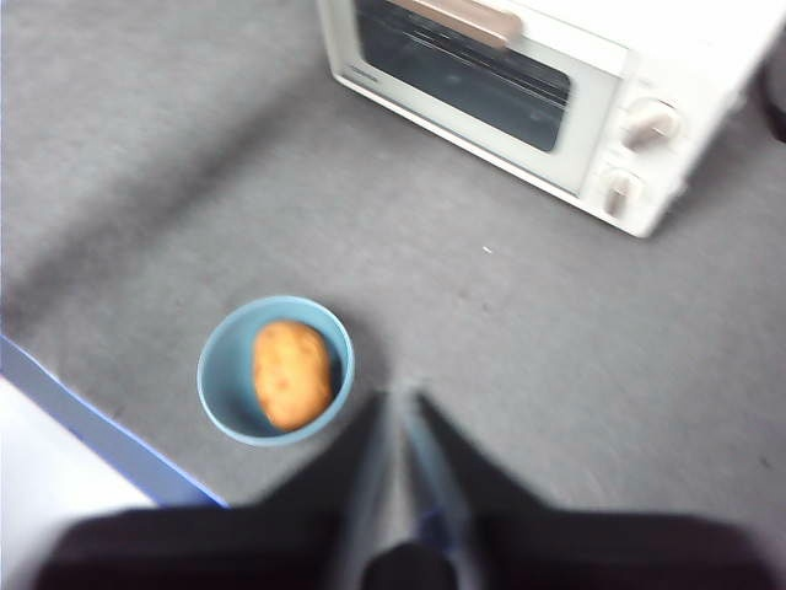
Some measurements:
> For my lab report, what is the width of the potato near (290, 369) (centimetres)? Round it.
roughly 6 centimetres
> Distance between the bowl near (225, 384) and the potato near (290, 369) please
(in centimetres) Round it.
It's about 6 centimetres.
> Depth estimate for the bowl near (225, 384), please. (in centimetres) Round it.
Looks like 45 centimetres.
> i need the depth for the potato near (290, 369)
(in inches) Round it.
17 inches or so.
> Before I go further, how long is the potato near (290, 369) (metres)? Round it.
Approximately 0.09 metres.
